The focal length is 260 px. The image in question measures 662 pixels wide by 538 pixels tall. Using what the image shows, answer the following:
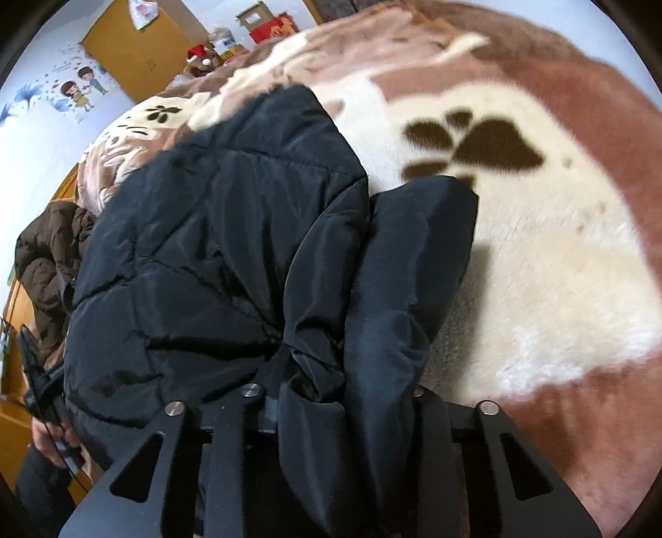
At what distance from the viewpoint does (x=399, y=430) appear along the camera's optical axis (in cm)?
6.7

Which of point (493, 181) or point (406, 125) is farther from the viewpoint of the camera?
point (406, 125)

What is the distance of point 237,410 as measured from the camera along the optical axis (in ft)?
0.232

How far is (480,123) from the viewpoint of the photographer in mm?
156

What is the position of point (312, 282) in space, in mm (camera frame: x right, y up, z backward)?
(-7, -1, -102)

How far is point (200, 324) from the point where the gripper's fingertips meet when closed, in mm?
81

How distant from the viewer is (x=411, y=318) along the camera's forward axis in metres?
0.088

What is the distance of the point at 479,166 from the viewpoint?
5.79 inches

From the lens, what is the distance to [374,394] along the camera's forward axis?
3.07 inches

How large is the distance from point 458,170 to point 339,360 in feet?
0.510

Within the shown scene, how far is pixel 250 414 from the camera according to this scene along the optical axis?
0.073 metres

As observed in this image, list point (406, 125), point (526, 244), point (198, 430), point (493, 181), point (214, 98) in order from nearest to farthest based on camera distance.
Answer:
point (198, 430), point (526, 244), point (493, 181), point (406, 125), point (214, 98)

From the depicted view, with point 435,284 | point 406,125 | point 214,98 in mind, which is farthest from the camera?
point 214,98

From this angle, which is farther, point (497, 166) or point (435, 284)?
point (497, 166)

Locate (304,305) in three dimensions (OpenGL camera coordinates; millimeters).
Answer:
(-10, -11, -100)

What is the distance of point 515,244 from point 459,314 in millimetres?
54

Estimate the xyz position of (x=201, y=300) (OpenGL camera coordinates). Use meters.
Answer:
(-0.081, -0.014, -0.146)

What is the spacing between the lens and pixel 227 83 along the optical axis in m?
0.627

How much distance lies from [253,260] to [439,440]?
0.128 metres

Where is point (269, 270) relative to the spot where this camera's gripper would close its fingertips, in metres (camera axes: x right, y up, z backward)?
(-0.035, 0.041, -0.010)

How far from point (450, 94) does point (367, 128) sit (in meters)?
0.098

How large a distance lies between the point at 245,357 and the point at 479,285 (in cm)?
14.2

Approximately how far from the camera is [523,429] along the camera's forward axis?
3.38 inches

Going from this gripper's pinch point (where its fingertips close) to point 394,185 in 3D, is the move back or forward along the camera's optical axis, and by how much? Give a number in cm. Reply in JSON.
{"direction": "forward", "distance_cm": 5.5}

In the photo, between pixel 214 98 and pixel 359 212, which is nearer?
pixel 359 212

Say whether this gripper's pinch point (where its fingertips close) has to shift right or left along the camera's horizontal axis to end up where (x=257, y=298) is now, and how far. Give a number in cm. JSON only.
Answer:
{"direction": "left", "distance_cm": 4.2}

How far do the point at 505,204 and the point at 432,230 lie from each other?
8.2cm
